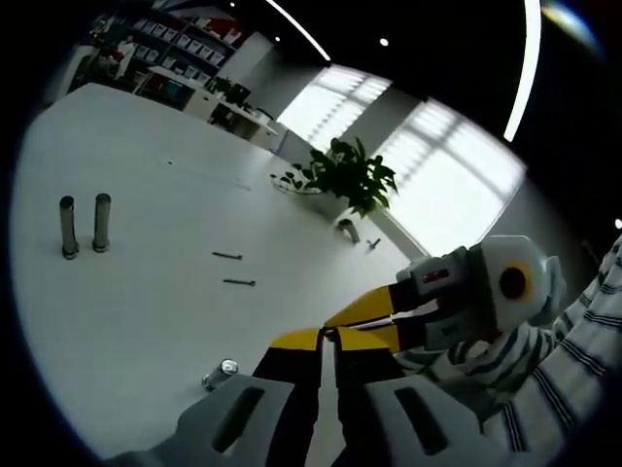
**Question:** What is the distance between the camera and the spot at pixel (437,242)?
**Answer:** 2.18 m

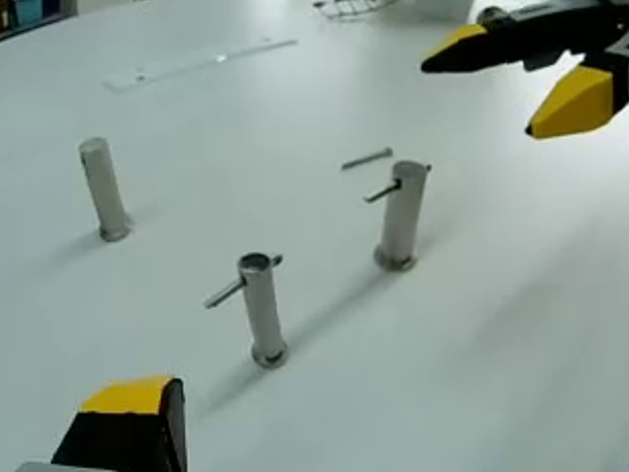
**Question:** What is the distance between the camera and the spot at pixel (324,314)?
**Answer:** 0.23 m

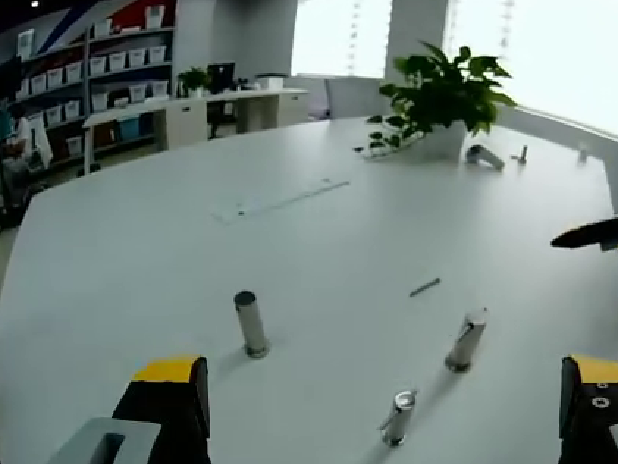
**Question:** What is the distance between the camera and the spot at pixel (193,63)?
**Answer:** 4.50 m

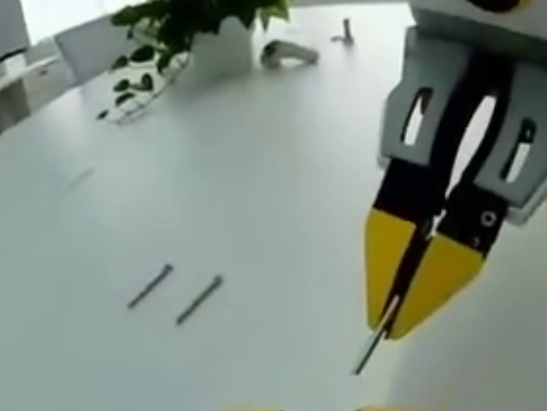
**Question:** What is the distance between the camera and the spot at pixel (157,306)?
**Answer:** 0.30 m

